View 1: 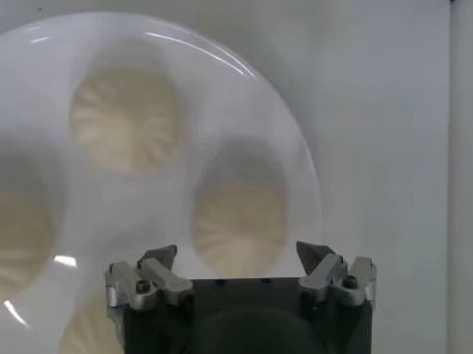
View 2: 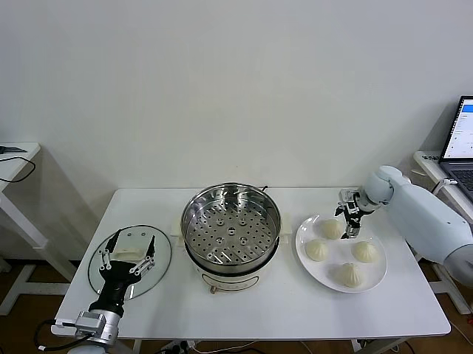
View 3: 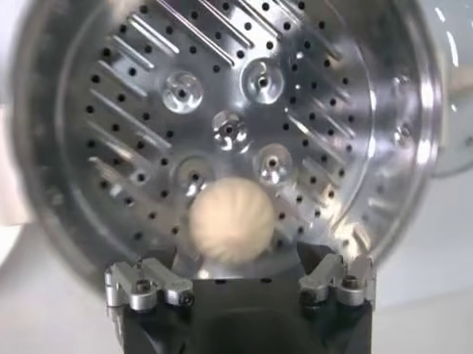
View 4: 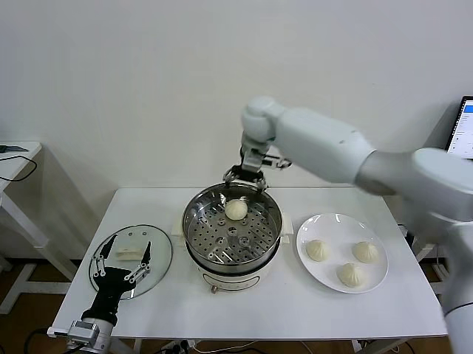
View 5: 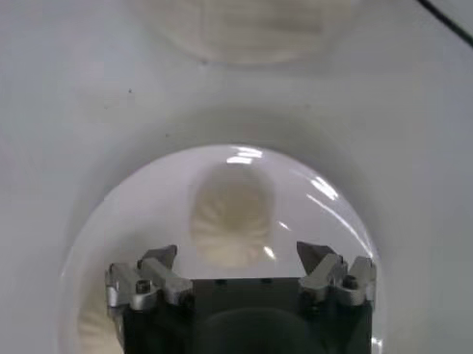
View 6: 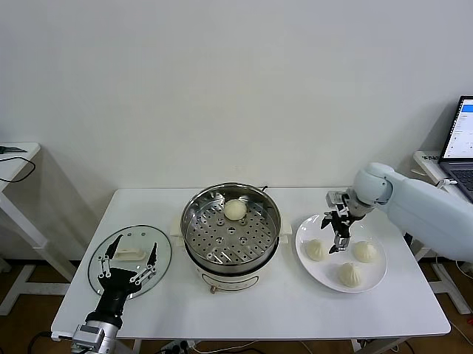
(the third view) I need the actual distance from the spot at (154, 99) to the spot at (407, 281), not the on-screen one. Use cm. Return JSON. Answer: {"result_cm": 50.3}
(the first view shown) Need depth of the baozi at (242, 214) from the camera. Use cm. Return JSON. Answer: {"result_cm": 28.2}
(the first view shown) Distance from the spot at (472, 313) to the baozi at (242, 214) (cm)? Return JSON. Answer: {"result_cm": 27.4}
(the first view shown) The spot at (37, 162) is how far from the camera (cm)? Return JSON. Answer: {"result_cm": 23.9}
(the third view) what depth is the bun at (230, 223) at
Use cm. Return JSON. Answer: {"result_cm": 25.2}
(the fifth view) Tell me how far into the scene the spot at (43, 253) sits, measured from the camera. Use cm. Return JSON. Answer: {"result_cm": 30.8}
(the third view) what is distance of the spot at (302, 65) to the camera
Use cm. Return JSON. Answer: {"result_cm": 29.1}
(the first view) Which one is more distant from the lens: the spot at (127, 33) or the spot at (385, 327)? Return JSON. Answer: {"result": "spot at (385, 327)"}
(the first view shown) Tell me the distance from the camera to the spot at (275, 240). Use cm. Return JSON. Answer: {"result_cm": 28.7}
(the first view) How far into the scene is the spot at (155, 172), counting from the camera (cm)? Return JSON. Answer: {"result_cm": 26.4}
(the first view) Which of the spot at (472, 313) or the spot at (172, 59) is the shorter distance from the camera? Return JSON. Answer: {"result": "spot at (172, 59)"}
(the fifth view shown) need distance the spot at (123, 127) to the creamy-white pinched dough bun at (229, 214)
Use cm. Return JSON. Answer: {"result_cm": 14.6}
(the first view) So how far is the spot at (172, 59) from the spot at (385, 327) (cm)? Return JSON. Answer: {"result_cm": 33.2}
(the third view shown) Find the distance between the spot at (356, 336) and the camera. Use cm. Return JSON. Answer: {"result_cm": 12.6}
